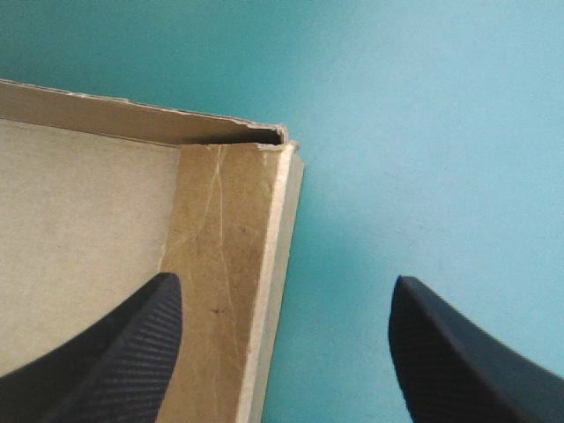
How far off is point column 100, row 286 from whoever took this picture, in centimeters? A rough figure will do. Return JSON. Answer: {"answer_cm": 28}
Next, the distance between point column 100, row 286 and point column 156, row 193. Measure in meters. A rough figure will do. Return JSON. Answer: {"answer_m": 0.07}
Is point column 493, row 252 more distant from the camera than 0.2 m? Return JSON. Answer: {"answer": true}
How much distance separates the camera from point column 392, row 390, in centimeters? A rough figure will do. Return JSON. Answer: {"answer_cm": 27}
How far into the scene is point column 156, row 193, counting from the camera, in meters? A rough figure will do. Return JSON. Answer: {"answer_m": 0.28}
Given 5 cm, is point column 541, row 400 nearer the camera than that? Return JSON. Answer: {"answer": false}
